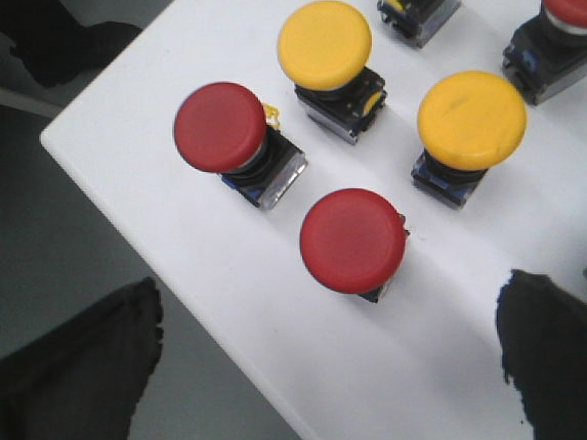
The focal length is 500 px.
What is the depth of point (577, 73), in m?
0.234
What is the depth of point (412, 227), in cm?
24.9
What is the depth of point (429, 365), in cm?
23.3
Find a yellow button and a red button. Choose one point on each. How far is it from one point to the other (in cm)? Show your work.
Yellow button: pixel (324, 39), depth ~ 19.7 cm
Red button: pixel (353, 233), depth ~ 17.9 cm
Offset in the image plane ~ 7.6 cm
Depth offset = 19.7 - 17.9 = 1.8 cm
Distance = sqrt(offset in the image plane**2 + depth offset**2) = sqrt(7.6**2 + 1.8**2) = 7.8 cm
